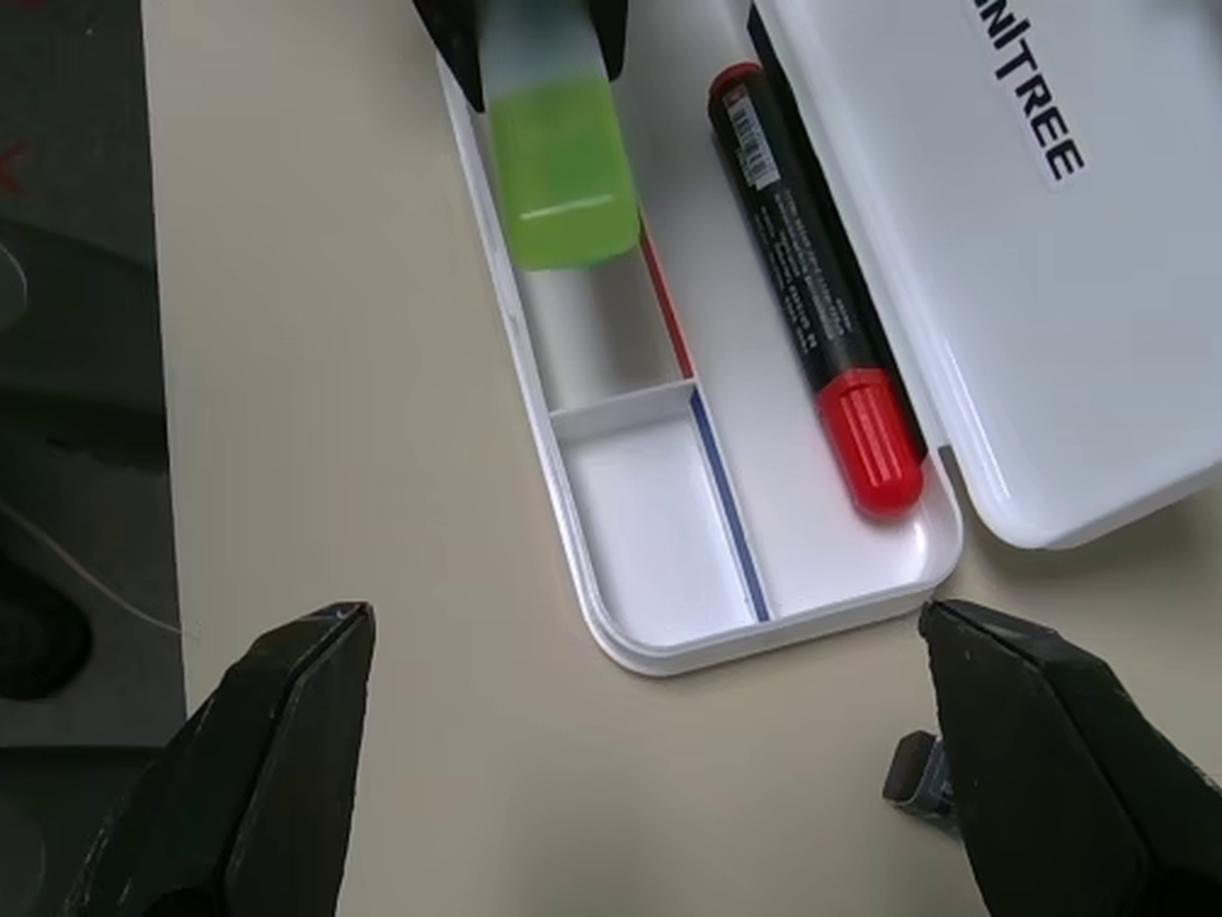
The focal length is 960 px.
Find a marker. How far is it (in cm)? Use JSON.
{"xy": [857, 389], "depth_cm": 22.0}
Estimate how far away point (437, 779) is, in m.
0.209
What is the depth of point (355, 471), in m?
0.230
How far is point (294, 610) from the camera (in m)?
0.220
